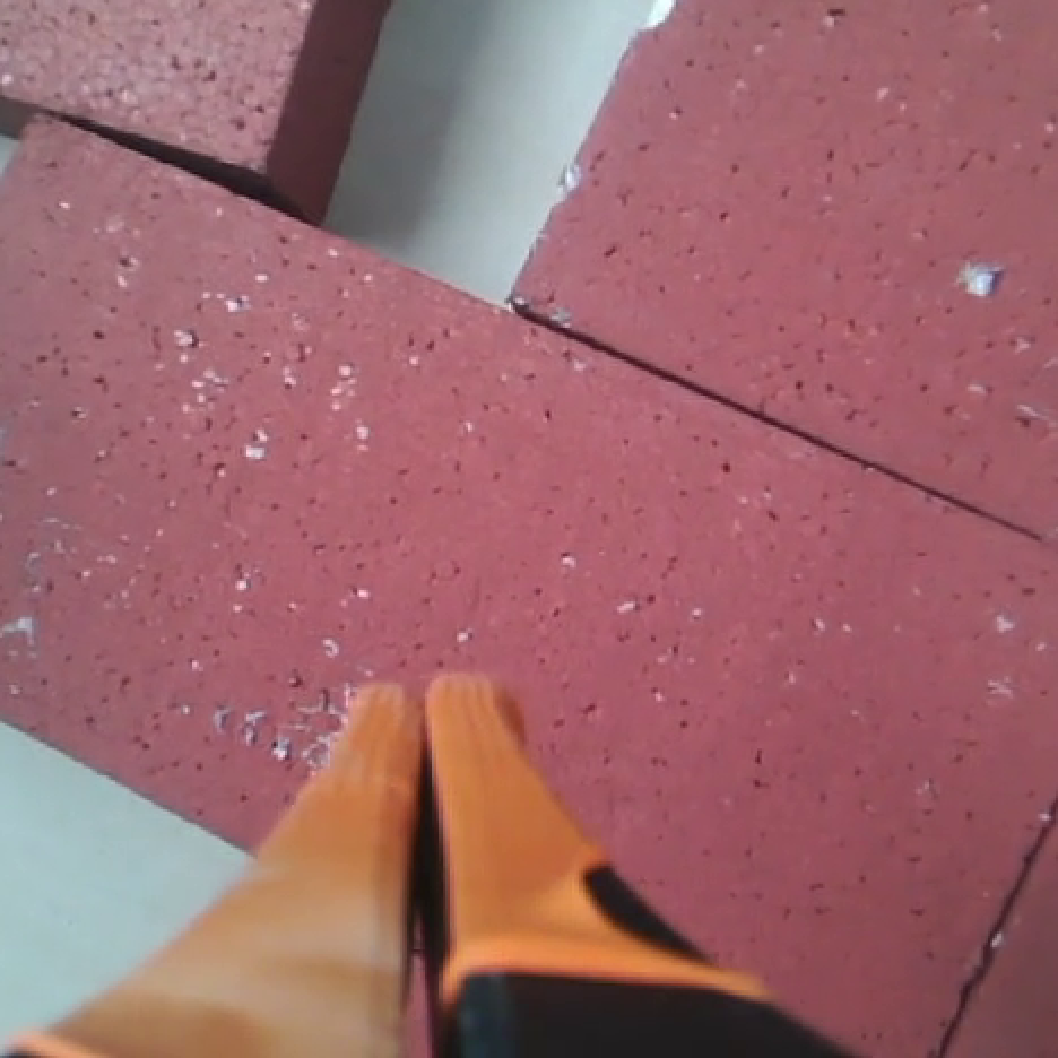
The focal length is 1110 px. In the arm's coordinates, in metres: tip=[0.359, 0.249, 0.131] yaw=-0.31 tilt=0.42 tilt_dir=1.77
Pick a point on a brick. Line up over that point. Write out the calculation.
Brick: at (220, 471)
Going straight down, the gripper lands at: (530, 634)
Error right in the image ≈ -0.064 m
Error up in the image ≈ 0.031 m
Image right, in the arm's axes = (cos(yaw), sin(yaw)) = (cos(-0.31), sin(-0.31)) = (0.952, -0.305)
Image up, in the arm's axes = (-sin(yaw), cos(yaw)) = (0.305, 0.952)
Move = error right * image right + error up * image up = -0.064 * (0.952, -0.305) + 0.031 * (0.305, 0.952) = (-0.051, 0.049) m
New position = tip + move = (0.359, 0.249) + (-0.051, 0.049) = (0.308, 0.298) m
Length of the move = sqrt((-0.051)^2 + 0.049^2) = 0.071 m
Lined up before the move (within 0.02 m)? 0.071 >= 0.02, so no
